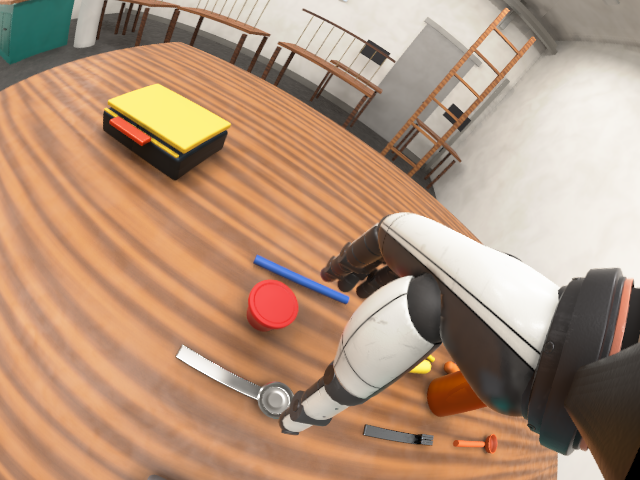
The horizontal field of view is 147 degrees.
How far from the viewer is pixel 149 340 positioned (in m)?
0.242

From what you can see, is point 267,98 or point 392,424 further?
point 267,98

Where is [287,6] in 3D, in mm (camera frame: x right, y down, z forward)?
(-577, -4148, 3014)

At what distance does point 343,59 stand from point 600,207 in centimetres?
421.9

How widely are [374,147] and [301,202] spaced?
3.449 metres

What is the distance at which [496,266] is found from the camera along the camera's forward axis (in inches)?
2.94

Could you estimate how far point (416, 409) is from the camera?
0.372 m

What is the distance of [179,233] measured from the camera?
35.2cm

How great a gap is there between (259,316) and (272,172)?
0.378 meters

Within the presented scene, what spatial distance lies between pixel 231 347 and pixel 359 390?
24.3 cm

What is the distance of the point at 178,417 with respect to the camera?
205 mm

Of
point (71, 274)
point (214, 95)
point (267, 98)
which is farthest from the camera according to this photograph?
point (267, 98)

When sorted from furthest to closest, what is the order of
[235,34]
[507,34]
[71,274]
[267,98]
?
[235,34] → [507,34] → [267,98] → [71,274]

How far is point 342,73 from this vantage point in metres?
2.569

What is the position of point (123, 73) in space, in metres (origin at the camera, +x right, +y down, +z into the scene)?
(-0.640, -0.542, 0.498)

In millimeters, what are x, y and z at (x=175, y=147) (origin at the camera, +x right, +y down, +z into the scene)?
(-251, -161, 362)

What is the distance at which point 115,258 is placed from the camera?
0.882 ft

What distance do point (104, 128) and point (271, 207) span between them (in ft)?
1.393

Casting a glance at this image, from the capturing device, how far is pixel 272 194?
0.521 meters

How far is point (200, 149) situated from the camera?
0.416 meters

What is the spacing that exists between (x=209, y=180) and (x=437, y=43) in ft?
14.847

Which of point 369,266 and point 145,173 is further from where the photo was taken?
point 145,173

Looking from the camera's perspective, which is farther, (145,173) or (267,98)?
(267,98)
